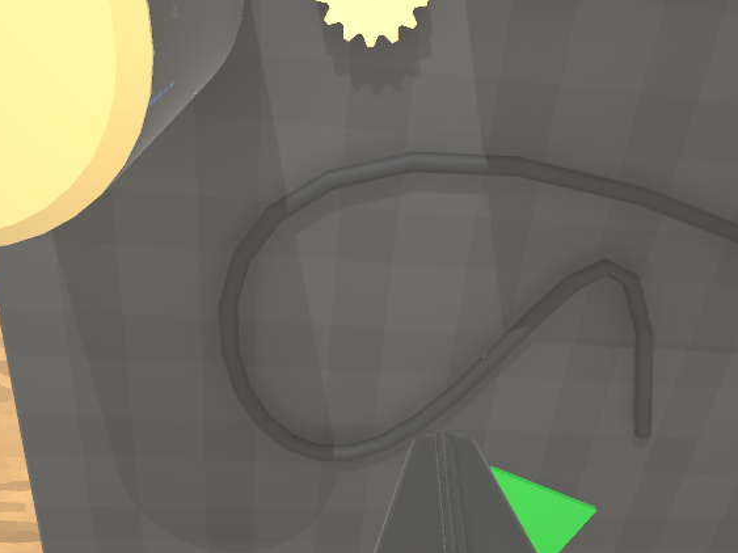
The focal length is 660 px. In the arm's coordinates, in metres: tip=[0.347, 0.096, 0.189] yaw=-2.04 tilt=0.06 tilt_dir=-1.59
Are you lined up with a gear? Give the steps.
Gear: pixel (371, 5)
Spot straight below the gripper: (393, 188)
Error right in the image ≈ -0.008 m
Error up in the image ≈ 0.059 m
Image right, in the arm's axes = (cos(yaw), sin(yaw)) = (cos(-2.04), sin(-2.04)) = (-0.452, -0.892)
Image up, in the arm's axes = (-sin(yaw), cos(yaw)) = (0.892, -0.452)
Move = error right × image right + error up × image up = -0.008 × (-0.452, -0.892) + 0.059 × (0.892, -0.452) = (0.056, -0.020) m
New position = tip + move = (0.347, 0.096) + (0.056, -0.020) = (0.403, 0.076) m
Length of the move = √(0.056² + (-0.020)²) = 0.059 m
Lined up (within 0.02 m)? 0.059 ≥ 0.02, so no
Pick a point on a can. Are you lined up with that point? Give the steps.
Can: pixel (91, 74)
Spot straight below the gripper: (393, 188)
Error right in the image ≈ -0.053 m
Error up in the image ≈ 0.057 m
Image right, in the arm's axes = (cos(yaw), sin(yaw)) = (cos(-2.04), sin(-2.04)) = (-0.452, -0.892)
Image up, in the arm's axes = (-sin(yaw), cos(yaw)) = (0.892, -0.452)
Move = error right × image right + error up × image up = -0.053 × (-0.452, -0.892) + 0.057 × (0.892, -0.452) = (0.075, 0.022) m
New position = tip + move = (0.347, 0.096) + (0.075, 0.022) = (0.422, 0.118) m
Length of the move = √(0.075² + 0.022²) = 0.078 m
Lined up (within 0.02 m)? 0.078 ≥ 0.02, so no
